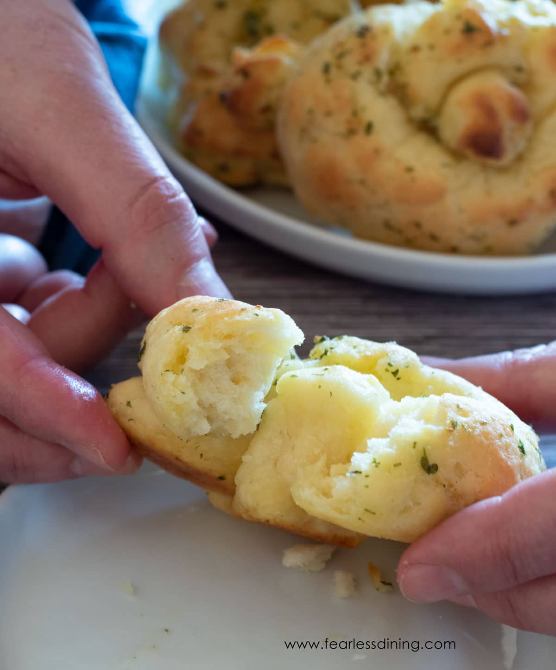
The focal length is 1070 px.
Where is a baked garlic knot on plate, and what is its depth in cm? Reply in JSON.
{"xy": [314, 427], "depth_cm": 23.0}
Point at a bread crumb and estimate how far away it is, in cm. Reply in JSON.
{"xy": [307, 557], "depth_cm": 24.0}
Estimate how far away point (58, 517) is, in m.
0.249
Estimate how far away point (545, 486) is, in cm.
20.8
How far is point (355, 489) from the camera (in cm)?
21.5
